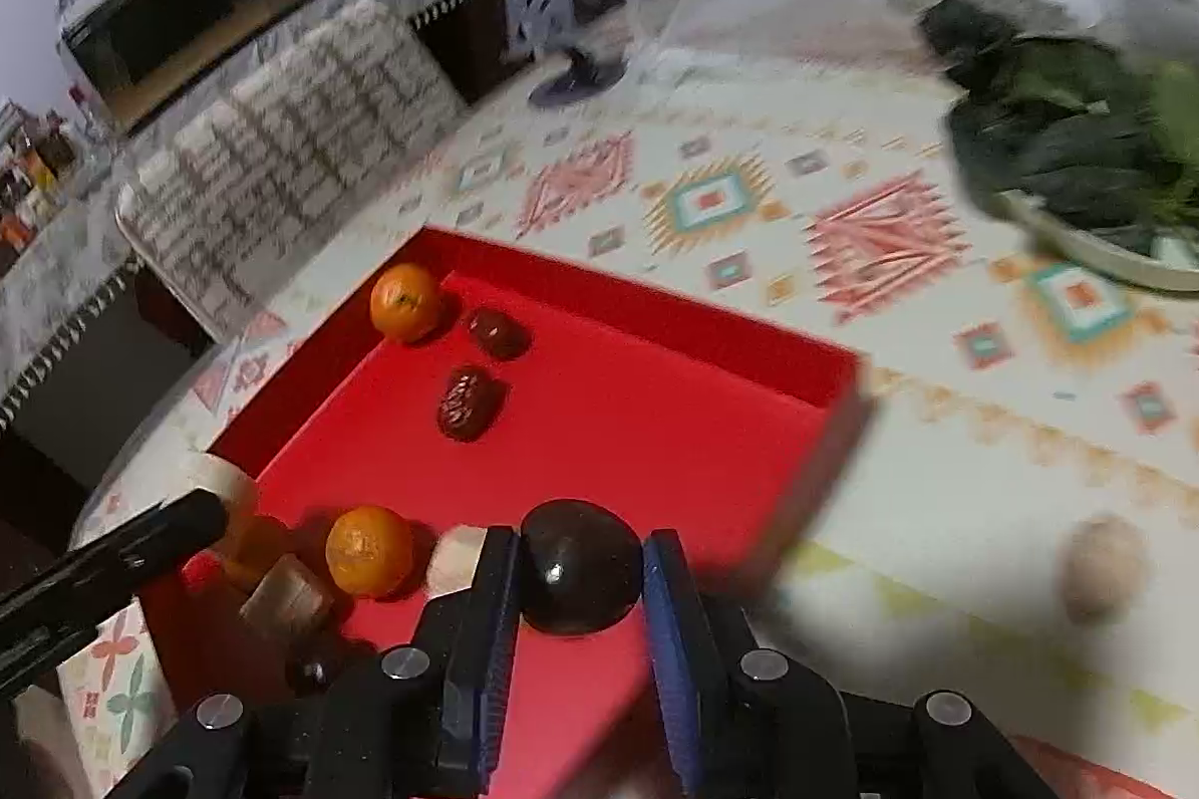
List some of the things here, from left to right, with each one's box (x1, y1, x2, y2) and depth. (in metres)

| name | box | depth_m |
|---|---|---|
| orange tangerine | [325, 505, 413, 598] | 0.194 |
| orange tangerine | [369, 264, 442, 343] | 0.278 |
| dried red date | [437, 365, 503, 442] | 0.238 |
| dried red date | [468, 307, 530, 361] | 0.258 |

